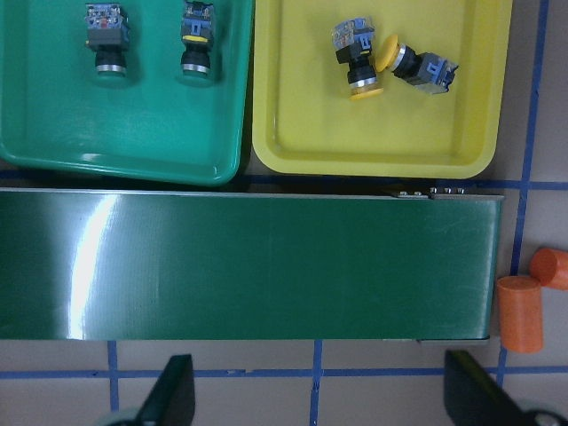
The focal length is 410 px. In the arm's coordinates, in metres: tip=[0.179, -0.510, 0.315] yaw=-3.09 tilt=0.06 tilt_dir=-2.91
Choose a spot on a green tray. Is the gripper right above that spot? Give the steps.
Green tray: at (156, 124)
Where the gripper would land: (283, 246)
Offset right in the picture ≈ -0.132 m
Offset up in the picture ≈ 0.128 m
Picture right, in the arm's axes = (cos(yaw), sin(yaw)) = (cos(-3.09), sin(-3.09)) = (-0.999, -0.052)
Picture up, in the arm's axes = (-sin(yaw), cos(yaw)) = (0.052, -0.999)
Move = offset right × picture right + offset up × picture up = -0.132 × (-0.999, -0.052) + 0.128 × (0.052, -0.999) = (0.139, -0.121) m
Goal = tip + move = (0.179, -0.510) + (0.139, -0.121) = (0.318, -0.631) m
Distance to move = √(0.139² + (-0.121)²) = 0.184 m
Lined up (within 0.02 m)? 0.184 ≥ 0.02, so no
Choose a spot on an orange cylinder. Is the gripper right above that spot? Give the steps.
Orange cylinder: at (519, 297)
Where the gripper would land: (283, 246)
Offset right in the picture ≈ 0.270 m
Offset up in the picture ≈ -0.074 m
Picture right, in the arm's axes = (cos(yaw), sin(yaw)) = (cos(-3.09), sin(-3.09)) = (-0.999, -0.052)
Picture up, in the arm's axes = (-sin(yaw), cos(yaw)) = (0.052, -0.999)
Move = offset right × picture right + offset up × picture up = 0.270 × (-0.999, -0.052) + (-0.074) × (0.052, -0.999) = (-0.274, 0.060) m
Goal = tip + move = (0.179, -0.510) + (-0.274, 0.060) = (-0.095, -0.450) m
Distance to move = √((-0.274)² + 0.060²) = 0.280 m
Lined up (within 0.02 m)? 0.280 ≥ 0.02, so no
